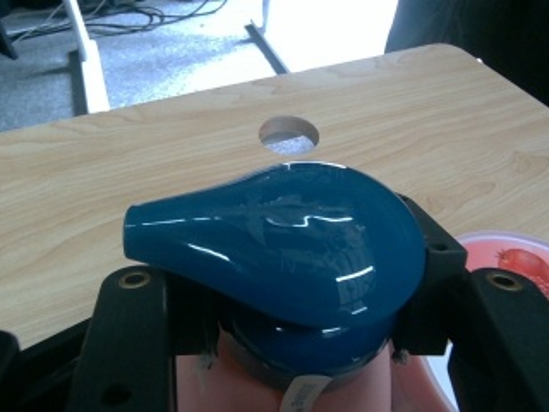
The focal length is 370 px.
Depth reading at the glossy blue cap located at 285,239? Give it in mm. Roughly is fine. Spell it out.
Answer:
Seventy millimetres
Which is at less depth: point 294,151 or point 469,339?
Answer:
Point 469,339
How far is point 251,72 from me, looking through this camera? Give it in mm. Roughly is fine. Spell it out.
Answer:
One thousand four hundred forty-seven millimetres
